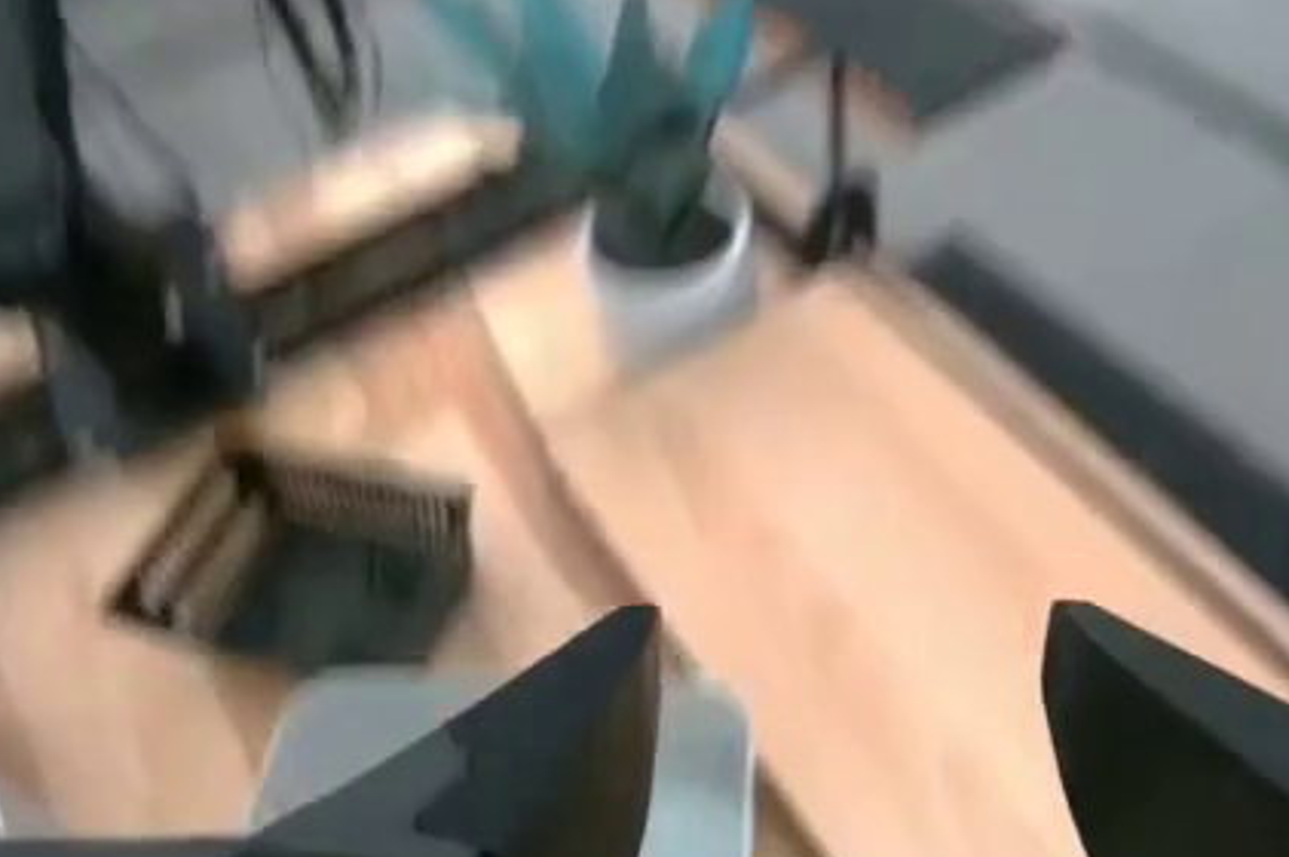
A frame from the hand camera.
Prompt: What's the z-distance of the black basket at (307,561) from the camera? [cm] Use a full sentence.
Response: The range from the camera to the black basket at (307,561) is 53.5 cm.

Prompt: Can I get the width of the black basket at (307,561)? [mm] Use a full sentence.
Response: The black basket at (307,561) has a width of 107 mm.

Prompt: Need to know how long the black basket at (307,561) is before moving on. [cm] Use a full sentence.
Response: Measured along its longest side, the black basket at (307,561) is about 16.1 cm.

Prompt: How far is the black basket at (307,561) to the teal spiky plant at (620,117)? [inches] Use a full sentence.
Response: The direct distance between the black basket at (307,561) and the teal spiky plant at (620,117) works out to 11.4 in.

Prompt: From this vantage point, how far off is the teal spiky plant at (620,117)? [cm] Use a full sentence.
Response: Looking through the camera, the teal spiky plant at (620,117) is about 48.3 cm away.

